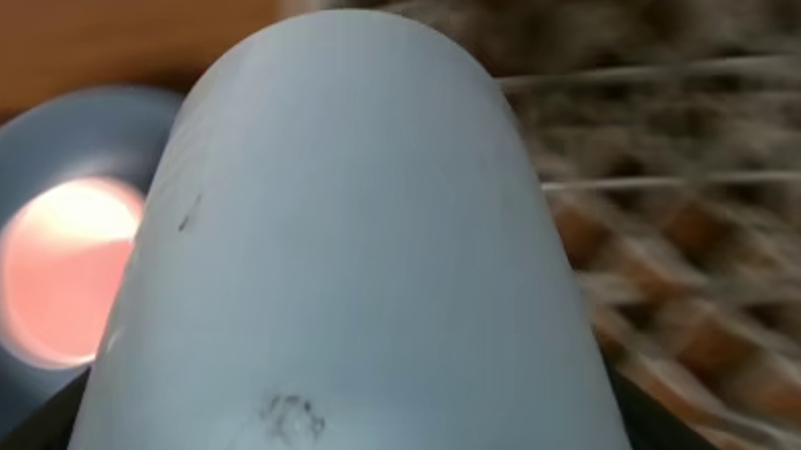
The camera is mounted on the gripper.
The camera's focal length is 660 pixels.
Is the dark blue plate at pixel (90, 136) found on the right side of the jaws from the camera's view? No
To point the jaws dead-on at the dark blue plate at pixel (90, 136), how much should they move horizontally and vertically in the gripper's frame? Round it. Left: 13 centimetres, down: 6 centimetres
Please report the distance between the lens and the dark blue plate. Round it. ~36 centimetres
